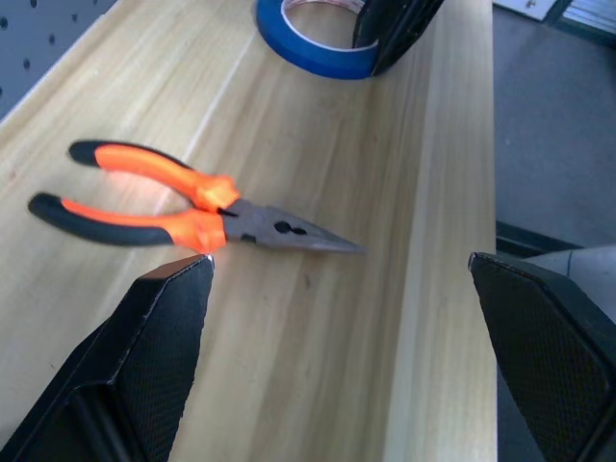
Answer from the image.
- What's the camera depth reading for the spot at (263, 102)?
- 243 millimetres, roughly.
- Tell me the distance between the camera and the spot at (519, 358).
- Around 79 millimetres.
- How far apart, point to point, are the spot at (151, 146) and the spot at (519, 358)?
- Around 202 millimetres.
